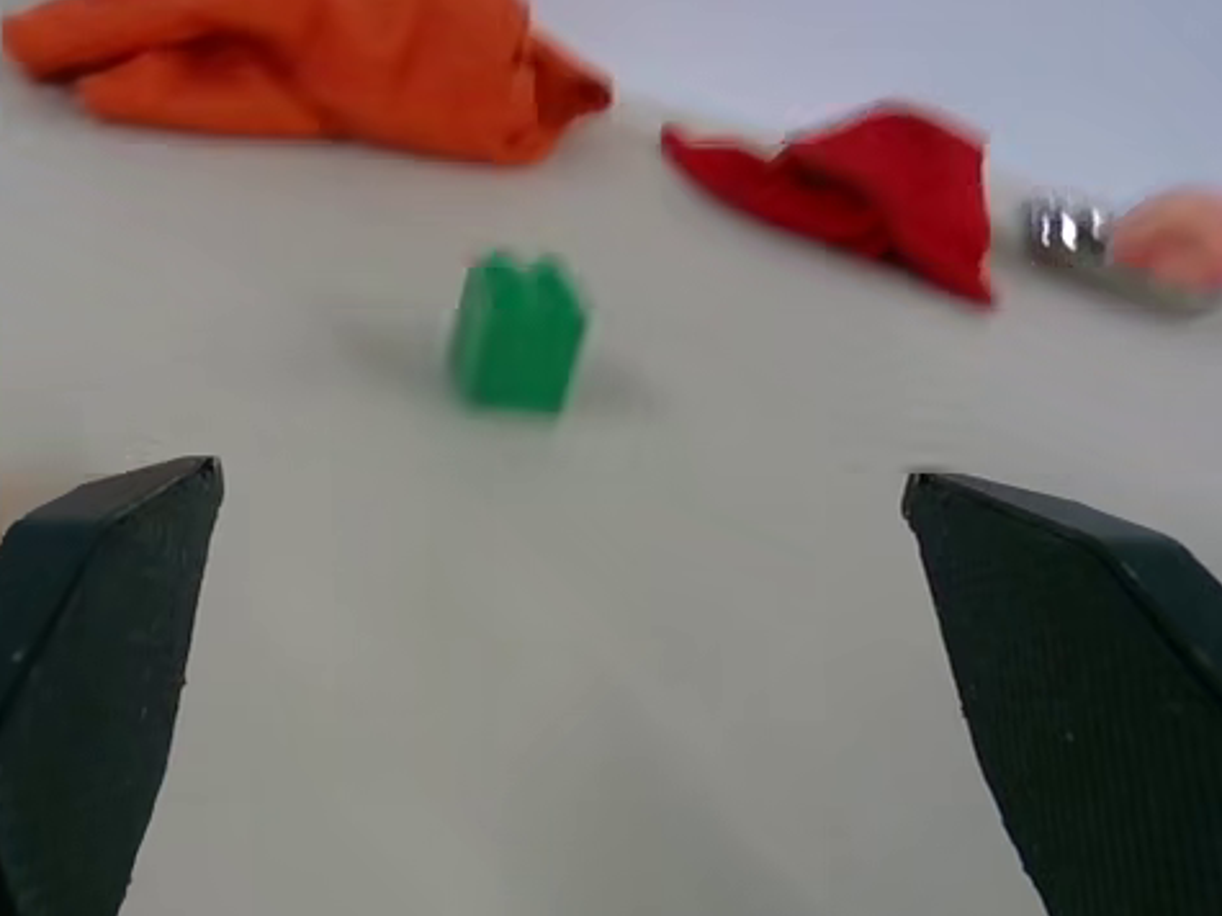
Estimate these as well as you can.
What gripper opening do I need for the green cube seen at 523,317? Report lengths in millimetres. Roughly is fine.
40 millimetres

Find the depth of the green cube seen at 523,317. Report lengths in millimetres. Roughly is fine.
293 millimetres

